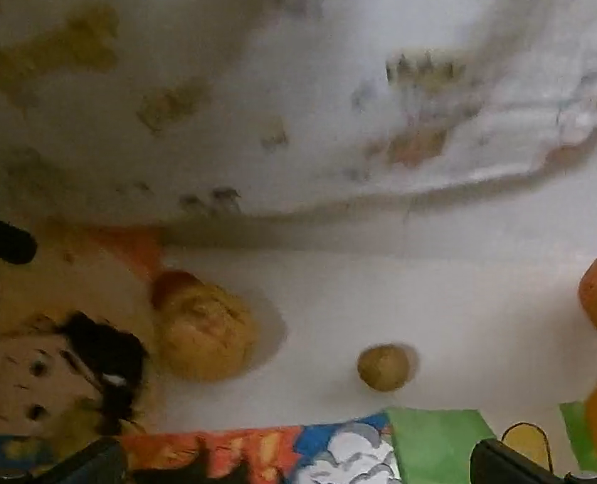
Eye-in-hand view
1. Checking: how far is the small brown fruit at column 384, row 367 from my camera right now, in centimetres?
Roughly 29cm from the viewpoint.
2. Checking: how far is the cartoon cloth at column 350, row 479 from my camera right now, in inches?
Somewhere near 10in.
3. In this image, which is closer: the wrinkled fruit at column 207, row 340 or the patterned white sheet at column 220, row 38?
The patterned white sheet.
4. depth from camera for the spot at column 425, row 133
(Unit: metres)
Depth: 0.26m.
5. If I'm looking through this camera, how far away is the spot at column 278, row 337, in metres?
I'd say 0.32m.
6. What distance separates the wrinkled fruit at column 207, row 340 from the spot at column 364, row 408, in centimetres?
~10cm
